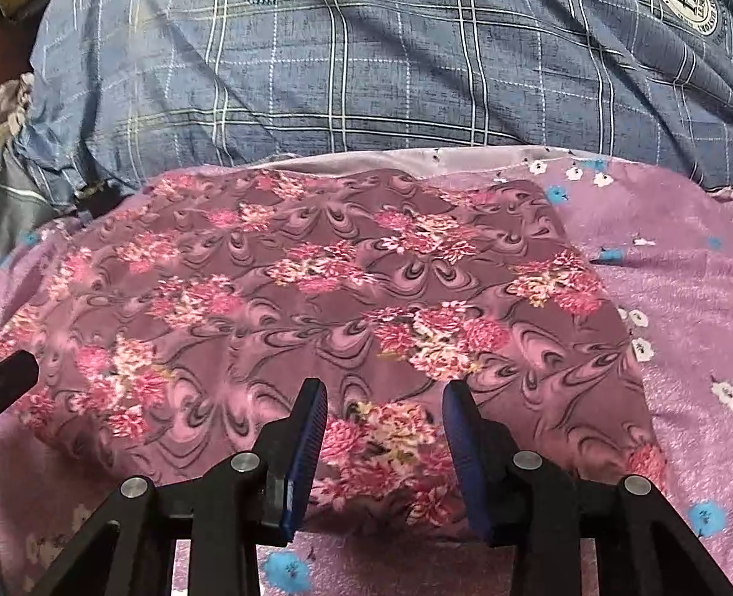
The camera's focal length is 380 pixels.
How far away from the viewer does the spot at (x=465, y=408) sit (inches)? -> About 3.9 inches.
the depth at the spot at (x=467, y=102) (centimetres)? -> About 35.6 centimetres from the camera.
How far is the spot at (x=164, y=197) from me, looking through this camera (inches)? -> The depth is 13.7 inches.
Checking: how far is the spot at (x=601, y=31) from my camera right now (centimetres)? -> Depth: 28.5 centimetres.
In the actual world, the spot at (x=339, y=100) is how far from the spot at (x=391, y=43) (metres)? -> It's about 0.086 metres.
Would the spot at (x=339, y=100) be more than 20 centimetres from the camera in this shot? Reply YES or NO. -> YES
